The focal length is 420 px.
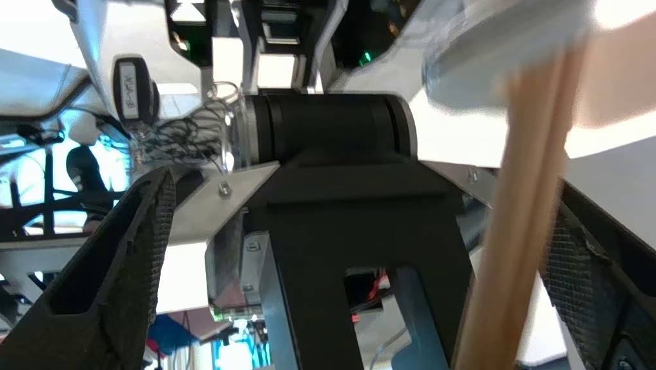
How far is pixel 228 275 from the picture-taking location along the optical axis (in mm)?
353

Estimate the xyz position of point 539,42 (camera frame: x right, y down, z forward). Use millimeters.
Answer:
(32, -22, 66)

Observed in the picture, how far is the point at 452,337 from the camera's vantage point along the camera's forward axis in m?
0.30

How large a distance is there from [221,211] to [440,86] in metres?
0.25

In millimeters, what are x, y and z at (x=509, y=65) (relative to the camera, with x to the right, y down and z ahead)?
(30, -20, 71)

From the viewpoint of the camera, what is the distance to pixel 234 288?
380 mm

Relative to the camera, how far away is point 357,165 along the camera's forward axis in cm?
36.3

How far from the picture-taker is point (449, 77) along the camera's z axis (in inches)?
2.85

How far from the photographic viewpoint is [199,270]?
0.33 metres

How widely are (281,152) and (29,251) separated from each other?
0.691ft

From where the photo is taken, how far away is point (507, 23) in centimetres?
6.5

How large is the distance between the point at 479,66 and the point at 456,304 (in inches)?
10.70

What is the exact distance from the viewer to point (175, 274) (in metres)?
0.32

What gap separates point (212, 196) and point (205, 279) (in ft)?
0.26

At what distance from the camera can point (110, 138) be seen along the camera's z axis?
1288 millimetres

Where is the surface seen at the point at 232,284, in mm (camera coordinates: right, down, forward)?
(-88, 90, 371)

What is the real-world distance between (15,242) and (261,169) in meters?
0.18
